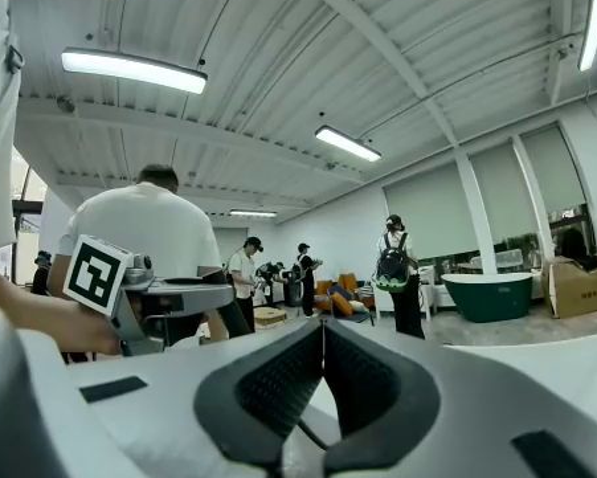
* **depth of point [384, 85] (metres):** 1.592
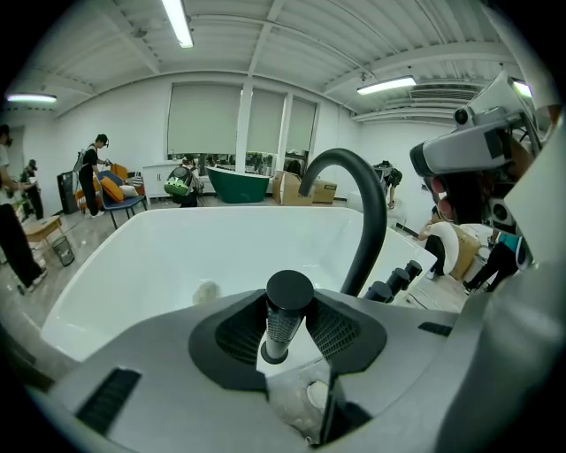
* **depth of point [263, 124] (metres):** 2.536
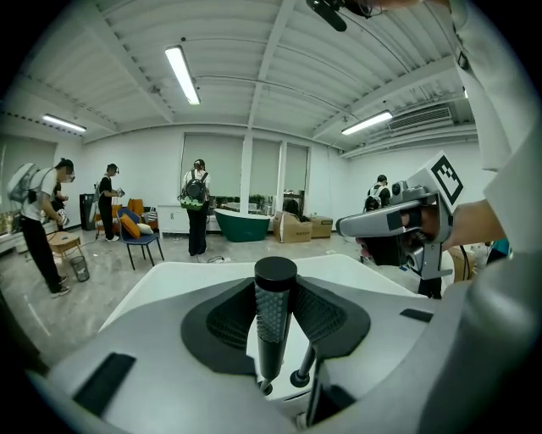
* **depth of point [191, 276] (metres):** 0.704
